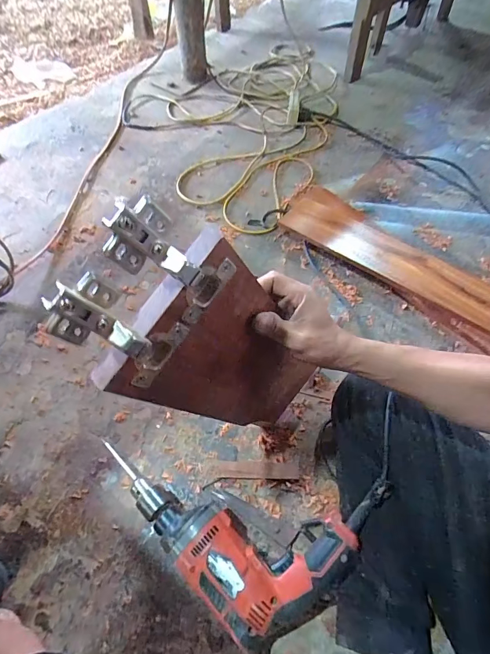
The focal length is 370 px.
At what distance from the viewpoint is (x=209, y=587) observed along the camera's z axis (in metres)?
0.468

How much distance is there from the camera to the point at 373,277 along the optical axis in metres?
0.792

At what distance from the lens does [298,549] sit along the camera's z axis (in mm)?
538

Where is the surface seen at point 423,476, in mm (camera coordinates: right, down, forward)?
(232, 195, 479)

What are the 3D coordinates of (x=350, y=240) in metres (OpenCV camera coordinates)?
(0.234, -0.191, 0.820)

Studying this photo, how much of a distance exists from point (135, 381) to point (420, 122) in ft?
4.219

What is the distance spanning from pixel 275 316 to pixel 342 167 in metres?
0.835

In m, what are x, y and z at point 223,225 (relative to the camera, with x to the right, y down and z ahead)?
(-0.054, -0.251, 0.918)

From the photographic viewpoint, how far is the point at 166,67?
1342mm

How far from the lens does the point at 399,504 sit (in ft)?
1.554

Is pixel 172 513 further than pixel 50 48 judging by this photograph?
No

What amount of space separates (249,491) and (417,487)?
248 millimetres

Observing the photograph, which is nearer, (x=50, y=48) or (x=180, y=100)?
(x=180, y=100)

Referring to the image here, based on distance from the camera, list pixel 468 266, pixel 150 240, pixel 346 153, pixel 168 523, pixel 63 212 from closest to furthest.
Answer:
pixel 150 240 < pixel 168 523 < pixel 468 266 < pixel 63 212 < pixel 346 153

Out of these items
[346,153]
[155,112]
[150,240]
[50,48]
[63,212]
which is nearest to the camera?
[150,240]

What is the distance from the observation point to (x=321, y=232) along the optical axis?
2.746 feet

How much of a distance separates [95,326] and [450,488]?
1.538 feet

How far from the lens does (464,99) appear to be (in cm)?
124.2

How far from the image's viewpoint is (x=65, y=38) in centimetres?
197.8

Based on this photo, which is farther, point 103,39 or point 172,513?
point 103,39

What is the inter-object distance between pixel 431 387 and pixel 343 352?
10.9 centimetres

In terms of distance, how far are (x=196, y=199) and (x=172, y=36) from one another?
1354mm

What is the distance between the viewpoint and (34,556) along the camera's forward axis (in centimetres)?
54.1
